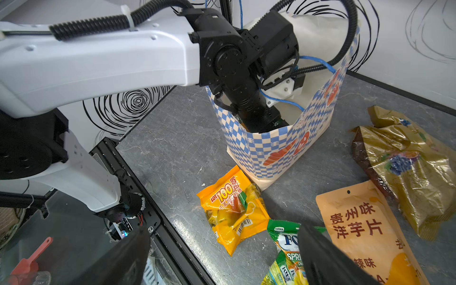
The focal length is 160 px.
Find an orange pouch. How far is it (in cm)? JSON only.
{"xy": [231, 201], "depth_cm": 38.8}
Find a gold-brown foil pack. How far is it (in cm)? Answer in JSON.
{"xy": [407, 162], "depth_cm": 34.8}
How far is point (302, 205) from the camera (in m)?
0.41
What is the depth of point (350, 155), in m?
0.43
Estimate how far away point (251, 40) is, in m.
0.22
